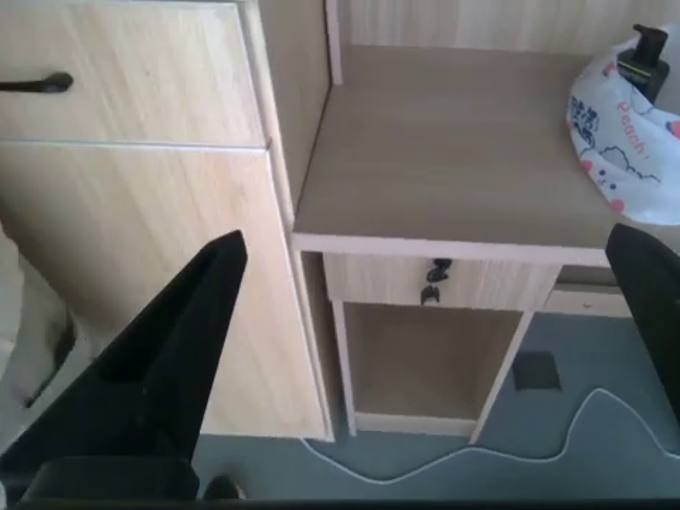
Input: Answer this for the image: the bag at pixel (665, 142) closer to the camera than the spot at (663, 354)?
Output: No.
